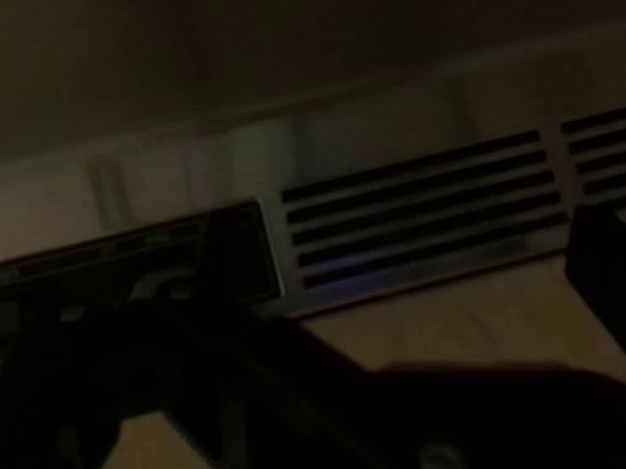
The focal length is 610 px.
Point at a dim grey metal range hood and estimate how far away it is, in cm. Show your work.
Position in the image: (418, 175)
Edge pixels: (262, 105), (314, 312)
Size in the image = √((314 − 262)² + (312 − 105)²) = 213 px
Real size ≈ 6.4 cm
Distance from the camera = focal length × real size ÷ size in the image = 610 × 6.4 ÷ 213 = 18.3 cm
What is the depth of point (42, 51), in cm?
14.5
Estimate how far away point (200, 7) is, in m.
0.145
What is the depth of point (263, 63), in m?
0.170
